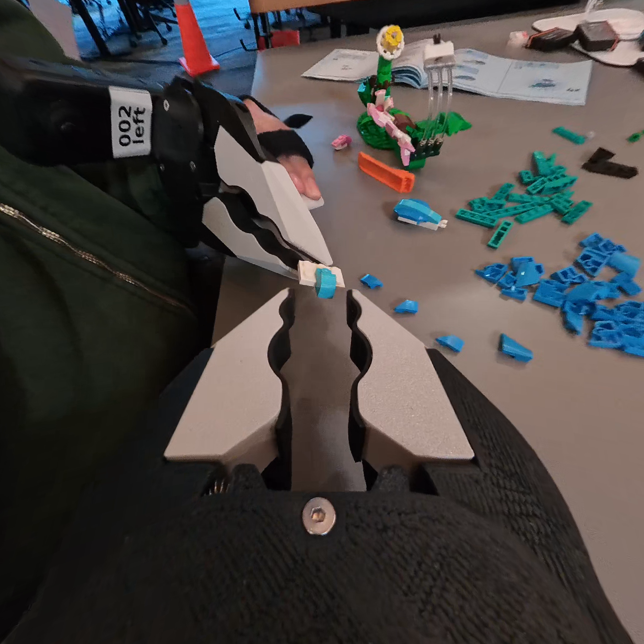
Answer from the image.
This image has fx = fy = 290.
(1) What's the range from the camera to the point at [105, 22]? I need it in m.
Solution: about 3.577 m
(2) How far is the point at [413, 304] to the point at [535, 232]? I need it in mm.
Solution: about 130 mm
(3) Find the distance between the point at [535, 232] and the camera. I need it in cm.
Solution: about 23.1 cm
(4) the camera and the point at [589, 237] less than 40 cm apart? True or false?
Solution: true
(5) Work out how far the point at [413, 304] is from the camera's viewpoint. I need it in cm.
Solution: about 19.8 cm
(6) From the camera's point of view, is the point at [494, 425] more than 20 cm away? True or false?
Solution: false
